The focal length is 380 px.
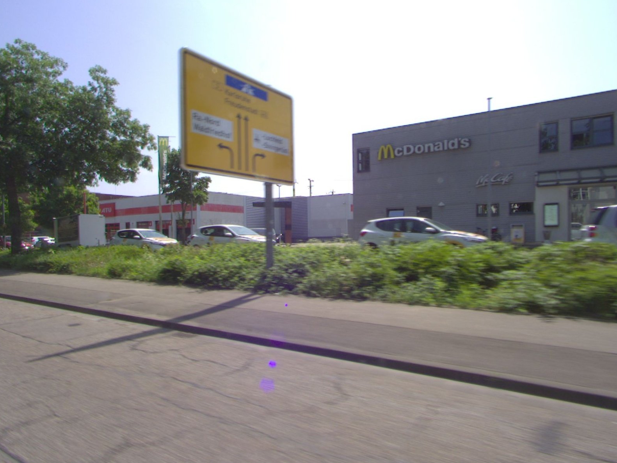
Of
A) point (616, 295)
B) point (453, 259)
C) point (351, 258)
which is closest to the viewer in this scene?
point (616, 295)

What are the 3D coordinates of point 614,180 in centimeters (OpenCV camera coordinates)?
(1570, -248, 2025)

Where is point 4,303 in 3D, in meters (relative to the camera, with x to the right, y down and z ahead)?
(-7.56, 1.71, 9.25)

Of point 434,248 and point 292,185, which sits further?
point 292,185

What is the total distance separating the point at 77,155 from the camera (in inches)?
838

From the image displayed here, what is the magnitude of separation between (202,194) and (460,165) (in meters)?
20.1

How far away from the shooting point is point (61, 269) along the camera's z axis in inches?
582

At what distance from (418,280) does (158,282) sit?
7.57 meters

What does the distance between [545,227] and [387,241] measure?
14.1 m

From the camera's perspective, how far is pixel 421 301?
7.53m

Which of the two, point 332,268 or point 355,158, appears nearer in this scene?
point 332,268

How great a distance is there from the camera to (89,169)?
21240mm

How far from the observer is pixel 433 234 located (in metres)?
11.6

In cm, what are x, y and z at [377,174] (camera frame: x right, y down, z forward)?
(479, -380, 2696)

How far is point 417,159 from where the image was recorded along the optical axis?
25491mm

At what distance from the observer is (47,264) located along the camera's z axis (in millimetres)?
15345

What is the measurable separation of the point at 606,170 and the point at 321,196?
135ft

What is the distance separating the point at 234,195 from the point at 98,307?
157 feet

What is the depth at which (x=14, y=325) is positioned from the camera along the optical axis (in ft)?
22.4

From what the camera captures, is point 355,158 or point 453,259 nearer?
point 453,259

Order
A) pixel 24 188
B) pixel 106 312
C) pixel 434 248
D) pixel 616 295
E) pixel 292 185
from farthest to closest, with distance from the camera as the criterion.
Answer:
pixel 24 188 > pixel 292 185 > pixel 434 248 > pixel 106 312 > pixel 616 295

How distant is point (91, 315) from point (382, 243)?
8.46 metres

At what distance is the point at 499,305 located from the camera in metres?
6.83
